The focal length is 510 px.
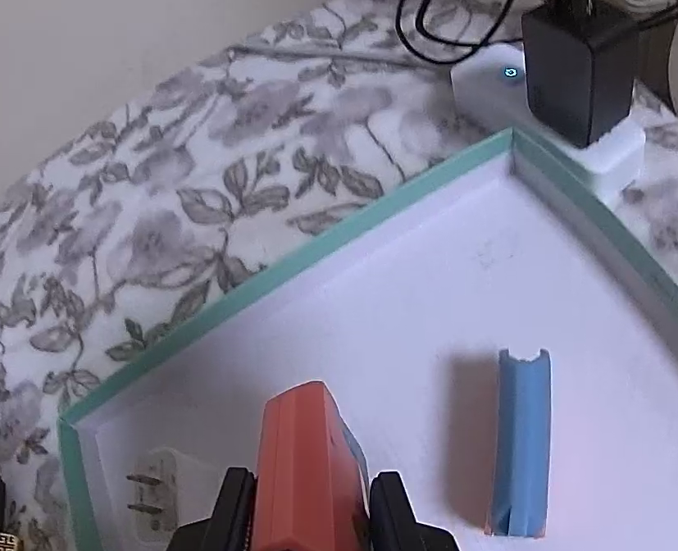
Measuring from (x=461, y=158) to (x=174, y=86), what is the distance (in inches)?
11.97

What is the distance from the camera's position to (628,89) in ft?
0.664

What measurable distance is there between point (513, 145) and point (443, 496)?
172 millimetres

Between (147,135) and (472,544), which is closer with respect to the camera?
(472,544)

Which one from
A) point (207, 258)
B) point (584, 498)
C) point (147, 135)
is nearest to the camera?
point (584, 498)

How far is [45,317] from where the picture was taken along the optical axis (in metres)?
0.328

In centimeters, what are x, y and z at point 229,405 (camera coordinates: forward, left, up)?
(24.1, 5.5, -6.4)

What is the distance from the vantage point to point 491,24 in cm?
34.0

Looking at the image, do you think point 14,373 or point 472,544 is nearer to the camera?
point 472,544

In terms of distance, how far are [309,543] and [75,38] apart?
49.0 centimetres

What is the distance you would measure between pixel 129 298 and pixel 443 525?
0.757 ft

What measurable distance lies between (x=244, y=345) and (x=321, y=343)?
0.042 meters

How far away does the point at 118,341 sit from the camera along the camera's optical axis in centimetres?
29.1

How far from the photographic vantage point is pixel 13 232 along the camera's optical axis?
16.13 inches

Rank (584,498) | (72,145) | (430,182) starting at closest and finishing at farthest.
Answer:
(584,498)
(430,182)
(72,145)

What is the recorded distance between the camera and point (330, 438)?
0.379ft

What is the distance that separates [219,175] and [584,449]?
0.894ft

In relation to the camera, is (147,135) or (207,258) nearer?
(207,258)

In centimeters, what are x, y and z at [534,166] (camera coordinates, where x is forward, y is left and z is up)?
(23.5, -9.7, 5.6)

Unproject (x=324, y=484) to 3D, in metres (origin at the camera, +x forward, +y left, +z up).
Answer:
(0.100, 0.003, -0.044)

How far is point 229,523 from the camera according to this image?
8.8 cm

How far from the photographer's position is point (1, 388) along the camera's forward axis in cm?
30.8

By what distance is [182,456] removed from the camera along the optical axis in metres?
0.195
